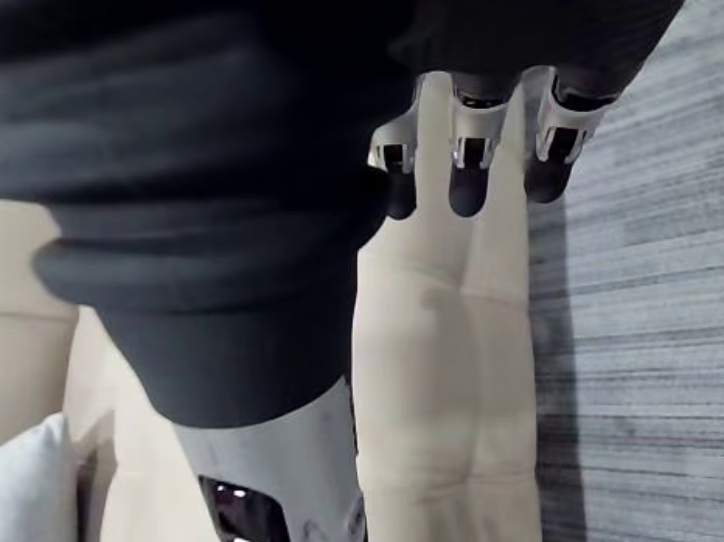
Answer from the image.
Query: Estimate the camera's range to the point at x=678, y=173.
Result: Depth: 0.566 meters.
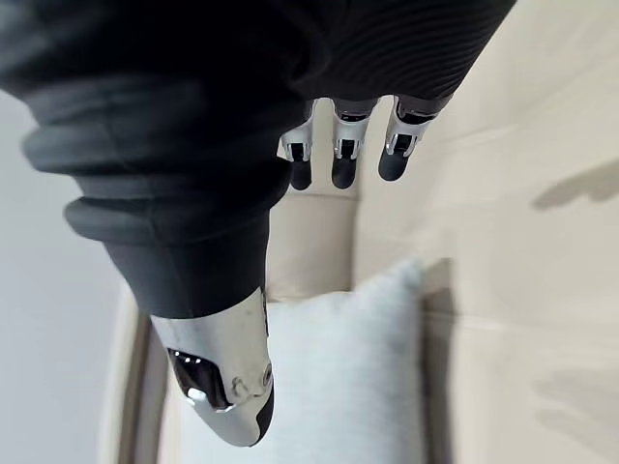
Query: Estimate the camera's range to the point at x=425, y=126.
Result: Depth: 0.133 meters.
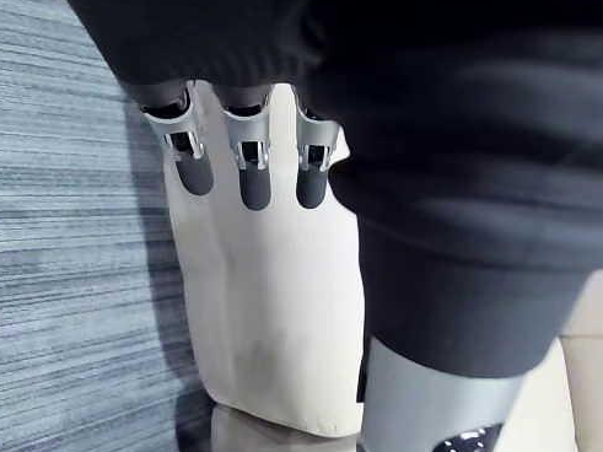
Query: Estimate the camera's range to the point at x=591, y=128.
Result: Depth: 0.046 meters.
